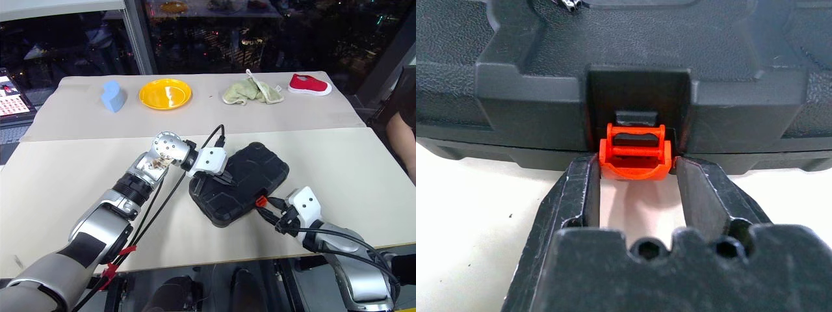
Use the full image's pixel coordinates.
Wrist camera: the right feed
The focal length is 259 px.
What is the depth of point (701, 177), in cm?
8.1
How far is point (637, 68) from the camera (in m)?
0.084
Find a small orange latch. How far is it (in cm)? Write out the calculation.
Position in the image: (634, 152)
Edge pixels: (599, 150), (672, 153)
Size in pixels = √((672 − 599)² + (153 − 150)²) = 73 px
True size ≈ 2.7 cm
Depth = focal length × true size / size in pixels = 259 × 2.7 / 73 = 9.6 cm
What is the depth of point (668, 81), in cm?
8.6
